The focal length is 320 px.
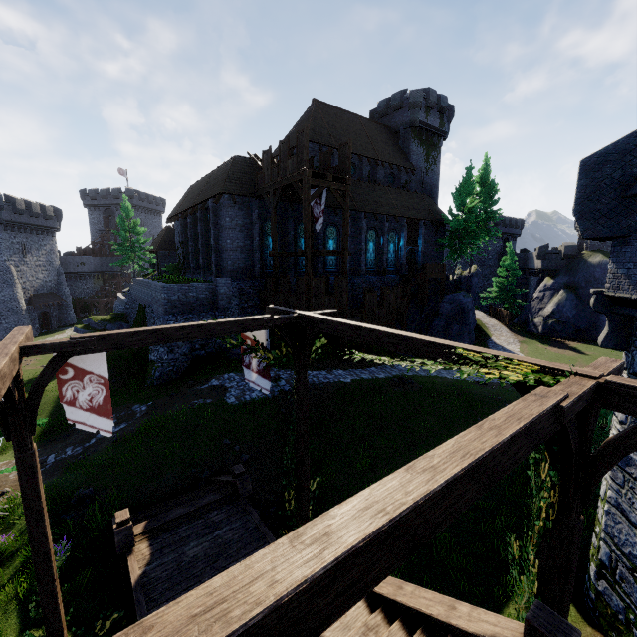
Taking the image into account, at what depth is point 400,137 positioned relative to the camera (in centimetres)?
3766

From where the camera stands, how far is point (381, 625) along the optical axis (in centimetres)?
438

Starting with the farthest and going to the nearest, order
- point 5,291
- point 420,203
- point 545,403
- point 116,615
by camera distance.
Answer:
point 5,291 > point 420,203 > point 116,615 > point 545,403

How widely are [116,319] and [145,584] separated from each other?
3103 centimetres

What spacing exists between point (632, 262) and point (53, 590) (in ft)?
43.4

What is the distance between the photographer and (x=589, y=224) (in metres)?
7.34

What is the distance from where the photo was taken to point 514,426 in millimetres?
2531

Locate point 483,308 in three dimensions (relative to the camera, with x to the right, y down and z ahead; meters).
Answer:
(30.82, -1.96, 59.59)

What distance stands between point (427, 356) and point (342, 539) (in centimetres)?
431

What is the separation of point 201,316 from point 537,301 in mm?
43704

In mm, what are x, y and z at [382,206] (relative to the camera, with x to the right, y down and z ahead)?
(6296, -10981, 31234)

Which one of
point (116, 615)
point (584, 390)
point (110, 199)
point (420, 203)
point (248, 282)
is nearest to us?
point (584, 390)

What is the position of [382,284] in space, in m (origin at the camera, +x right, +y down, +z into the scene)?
(6.42, -3.43, 31.86)

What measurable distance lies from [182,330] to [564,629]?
689 centimetres

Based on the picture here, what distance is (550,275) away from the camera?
44.6m

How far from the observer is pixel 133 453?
40.2 ft

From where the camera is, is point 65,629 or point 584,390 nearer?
point 584,390

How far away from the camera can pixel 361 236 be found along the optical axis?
29.7 metres

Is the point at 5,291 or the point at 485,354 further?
the point at 5,291

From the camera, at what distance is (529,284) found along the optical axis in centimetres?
5422

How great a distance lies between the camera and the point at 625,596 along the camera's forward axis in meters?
7.36

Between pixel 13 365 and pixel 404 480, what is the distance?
18.7ft
